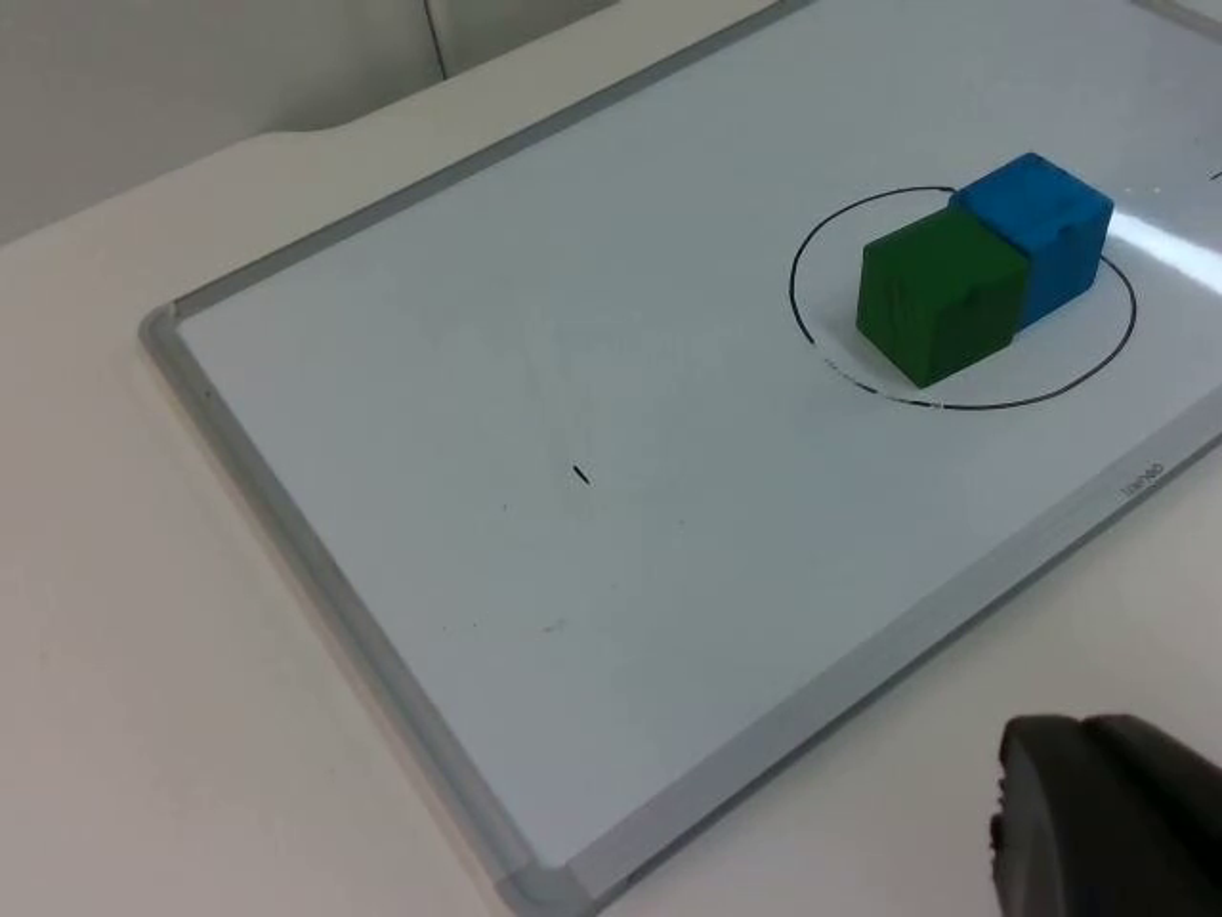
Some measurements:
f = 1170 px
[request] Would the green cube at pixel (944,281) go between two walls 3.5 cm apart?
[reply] No
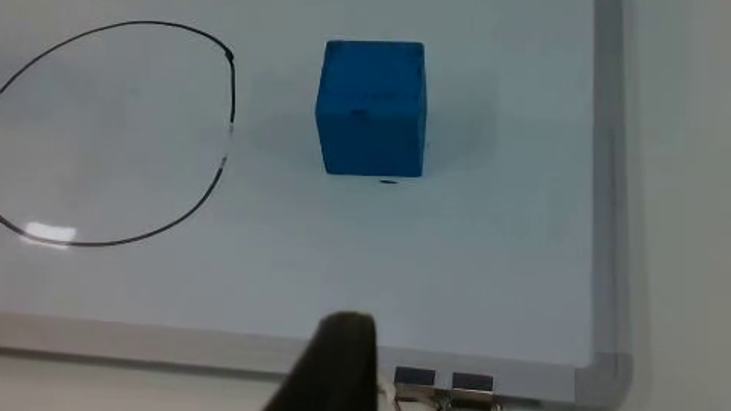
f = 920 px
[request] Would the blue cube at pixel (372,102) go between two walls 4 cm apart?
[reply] No
